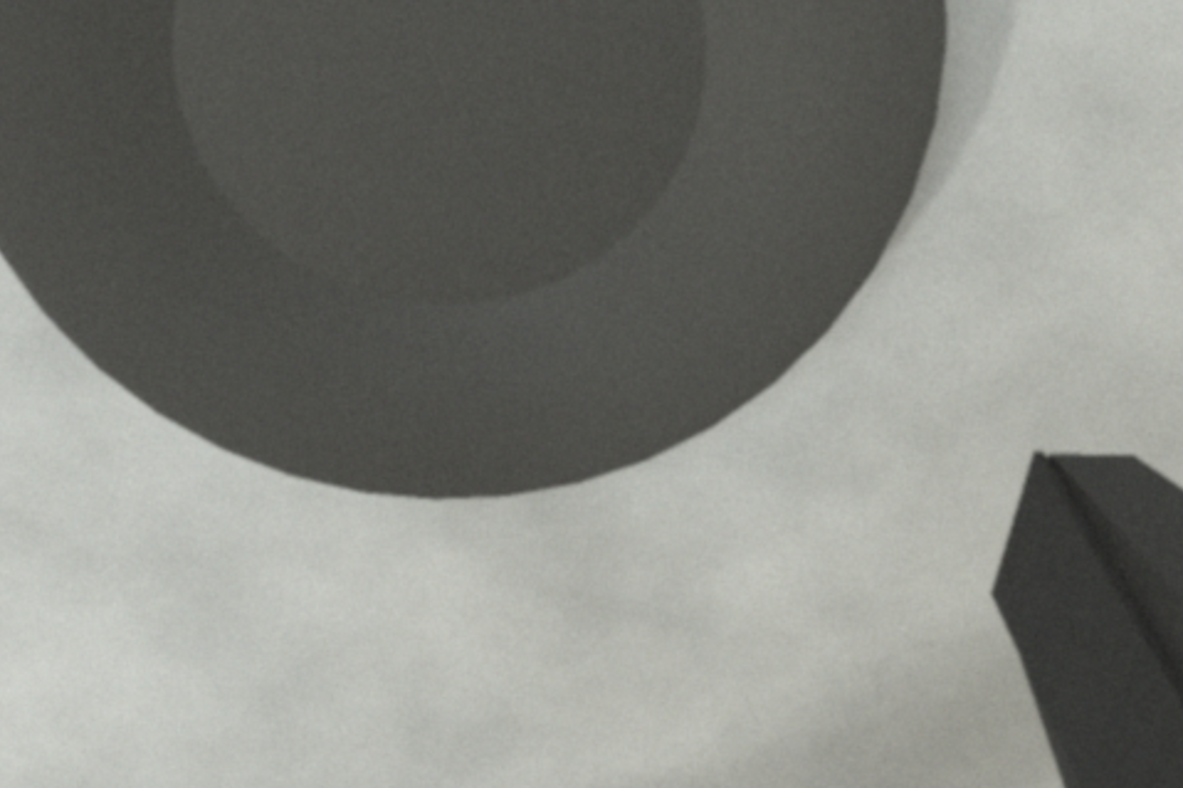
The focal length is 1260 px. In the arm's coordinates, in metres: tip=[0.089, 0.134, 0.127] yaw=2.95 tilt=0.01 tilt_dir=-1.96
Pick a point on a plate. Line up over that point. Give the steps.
Plate: at (438, 80)
Going straight down, the gripper lands at: (494, 31)
Error right in the picture ≈ -0.009 m
Error up in the picture ≈ -0.009 m
Picture right, in the arm's axes = (cos(yaw), sin(yaw)) = (cos(2.95), sin(2.95)) = (-0.982, 0.190)
Picture up, in the arm's axes = (-sin(yaw), cos(yaw)) = (-0.190, -0.982)
Move = error right × picture right + error up × picture up = -0.009 × (-0.982, 0.190) + (-0.009) × (-0.190, -0.982) = (0.011, 0.007) m
Target = tip + move = (0.089, 0.134) + (0.011, 0.007) = (0.100, 0.141) m
Distance to move = √(0.011² + 0.007²) = 0.013 m
Already lined up (within 0.02 m)? 0.013 < 0.02, so yes
